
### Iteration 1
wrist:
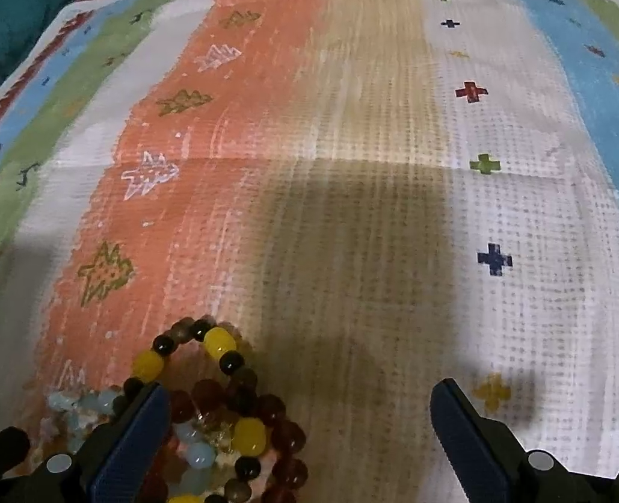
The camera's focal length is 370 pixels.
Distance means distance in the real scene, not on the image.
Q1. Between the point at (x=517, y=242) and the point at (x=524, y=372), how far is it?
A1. Close to 2.3 in.

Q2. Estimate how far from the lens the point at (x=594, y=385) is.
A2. About 4.5 in.

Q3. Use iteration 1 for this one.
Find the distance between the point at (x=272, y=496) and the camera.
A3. 4.4 in or so.

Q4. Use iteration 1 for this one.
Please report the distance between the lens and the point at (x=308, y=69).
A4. Looks like 9.3 in.


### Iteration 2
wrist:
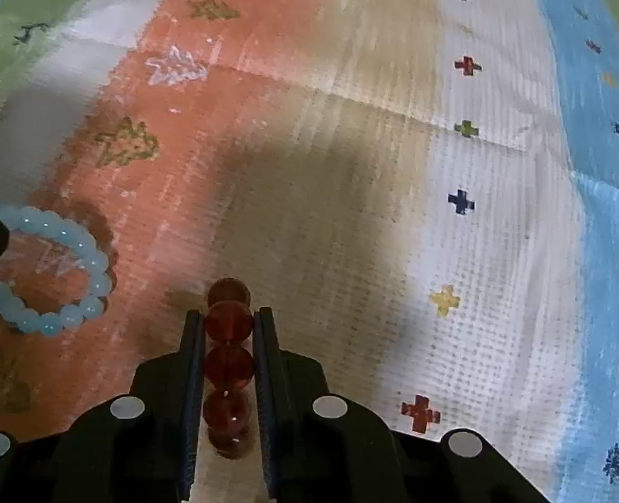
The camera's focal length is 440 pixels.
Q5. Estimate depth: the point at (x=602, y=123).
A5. Approximately 10.9 in.

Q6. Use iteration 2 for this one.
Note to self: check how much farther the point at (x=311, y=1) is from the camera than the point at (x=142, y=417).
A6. I'd say 9.0 in.


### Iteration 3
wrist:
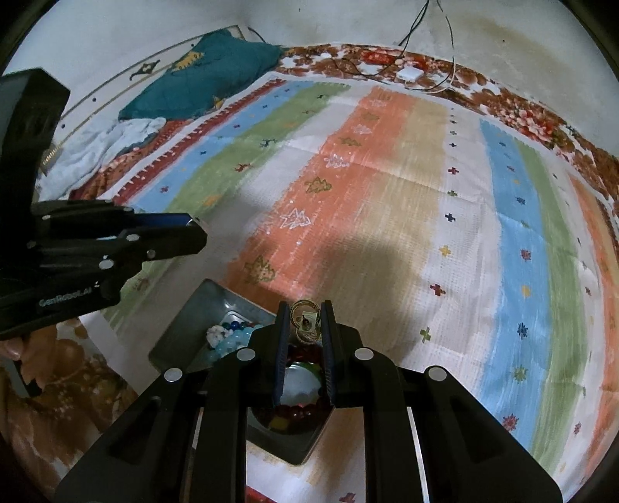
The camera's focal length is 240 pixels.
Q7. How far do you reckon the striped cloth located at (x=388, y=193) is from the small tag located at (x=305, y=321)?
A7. Around 10.2 in, point to point.

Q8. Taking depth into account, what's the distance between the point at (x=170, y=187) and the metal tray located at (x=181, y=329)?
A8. It comes to 12.3 in.

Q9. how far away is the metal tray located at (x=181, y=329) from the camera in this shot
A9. I'd estimate 6.9 in.

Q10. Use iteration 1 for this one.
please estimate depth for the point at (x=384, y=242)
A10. Approximately 6.4 in.

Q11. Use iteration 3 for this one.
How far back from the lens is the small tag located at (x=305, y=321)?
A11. It's about 4.8 in away.

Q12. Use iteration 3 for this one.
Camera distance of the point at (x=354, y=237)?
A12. Estimated at 11.1 in.

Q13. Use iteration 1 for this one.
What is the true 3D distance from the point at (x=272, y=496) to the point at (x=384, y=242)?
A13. That's roughly 4.6 in.

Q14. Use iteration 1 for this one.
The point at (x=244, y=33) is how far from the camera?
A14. The depth is 11.1 in.

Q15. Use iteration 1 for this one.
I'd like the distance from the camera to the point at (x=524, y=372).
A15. I'd say 4.9 in.

